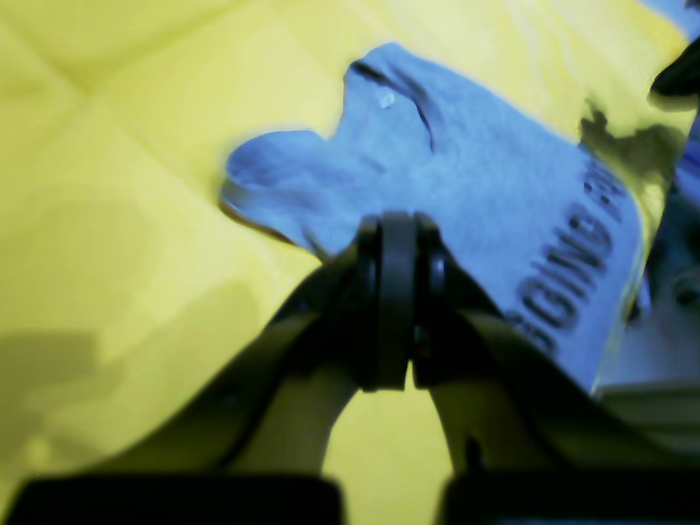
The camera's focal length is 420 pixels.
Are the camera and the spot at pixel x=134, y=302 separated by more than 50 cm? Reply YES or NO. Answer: NO
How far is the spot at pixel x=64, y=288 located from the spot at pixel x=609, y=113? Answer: about 51.3 cm
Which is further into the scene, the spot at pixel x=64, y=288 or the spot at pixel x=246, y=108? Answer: the spot at pixel x=246, y=108
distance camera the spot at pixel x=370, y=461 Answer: about 22.5 cm
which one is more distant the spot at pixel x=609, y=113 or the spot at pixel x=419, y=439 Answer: the spot at pixel x=609, y=113
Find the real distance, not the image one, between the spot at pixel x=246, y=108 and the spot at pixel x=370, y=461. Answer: about 22.3 cm
